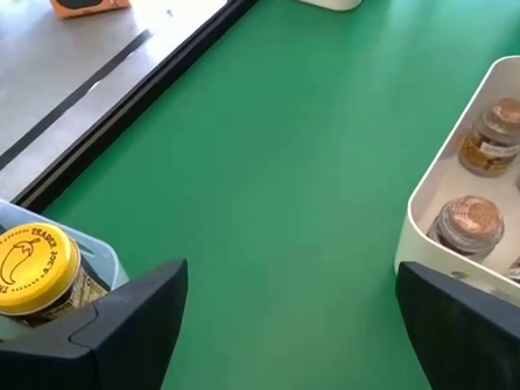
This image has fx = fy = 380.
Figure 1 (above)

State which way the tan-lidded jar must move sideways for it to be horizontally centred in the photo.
left
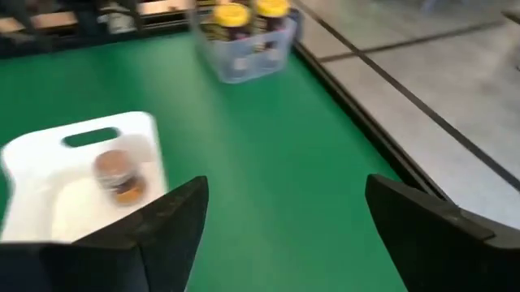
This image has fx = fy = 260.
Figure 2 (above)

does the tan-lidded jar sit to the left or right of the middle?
left
